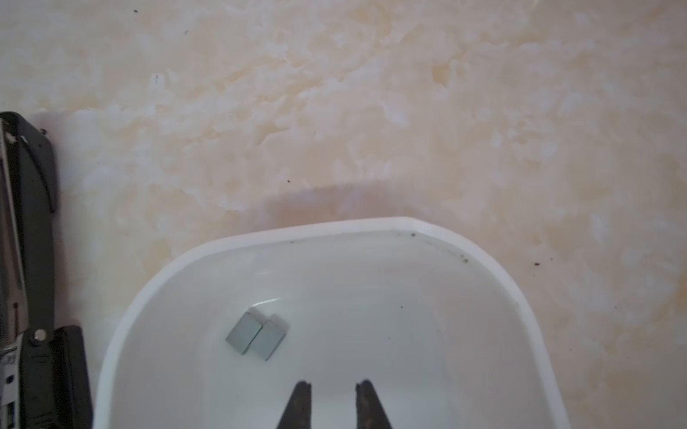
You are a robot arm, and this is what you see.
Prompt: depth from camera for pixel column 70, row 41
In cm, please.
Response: 24.1 centimetres

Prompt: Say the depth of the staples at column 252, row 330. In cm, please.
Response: 16.2 centimetres

